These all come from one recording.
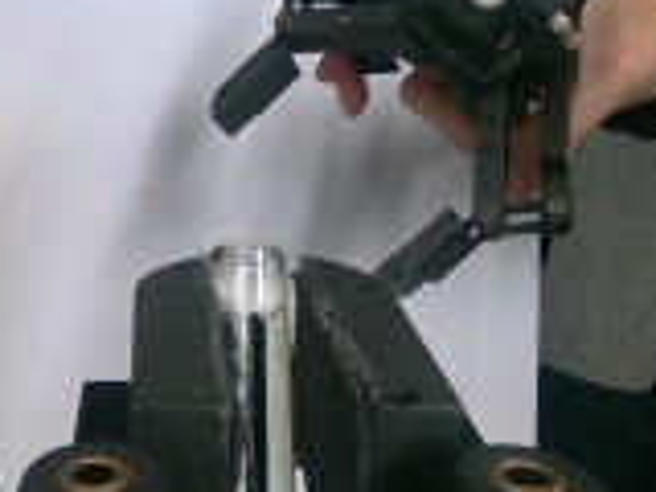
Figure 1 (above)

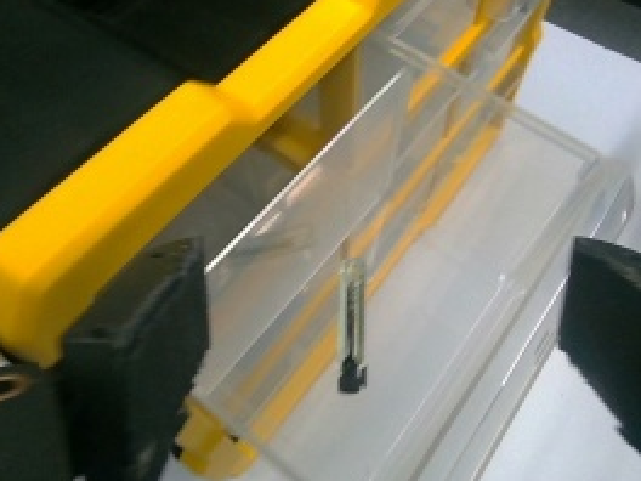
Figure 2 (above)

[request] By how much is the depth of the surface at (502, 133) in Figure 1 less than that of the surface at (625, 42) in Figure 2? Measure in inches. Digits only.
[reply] 42
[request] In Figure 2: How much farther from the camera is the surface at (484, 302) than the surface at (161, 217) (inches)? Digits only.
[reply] 12
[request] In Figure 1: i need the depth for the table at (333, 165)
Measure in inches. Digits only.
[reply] 17
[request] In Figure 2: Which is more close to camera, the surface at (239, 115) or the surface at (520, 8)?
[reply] surface at (239, 115)
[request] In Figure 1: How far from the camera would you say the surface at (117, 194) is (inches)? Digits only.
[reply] 16
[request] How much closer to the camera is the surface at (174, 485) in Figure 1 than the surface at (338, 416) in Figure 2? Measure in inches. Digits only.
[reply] 13
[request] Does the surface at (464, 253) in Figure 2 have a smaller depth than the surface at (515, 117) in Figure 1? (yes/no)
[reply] no
